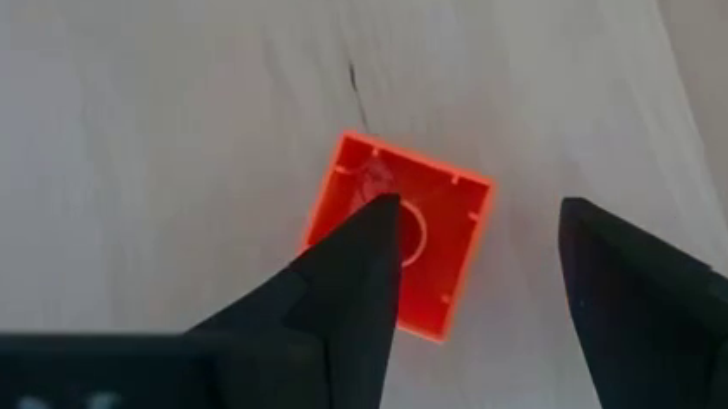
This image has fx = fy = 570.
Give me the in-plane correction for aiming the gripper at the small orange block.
Left: 0.6 centimetres, up: 0.2 centimetres.
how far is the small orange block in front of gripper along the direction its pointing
1.4 centimetres.
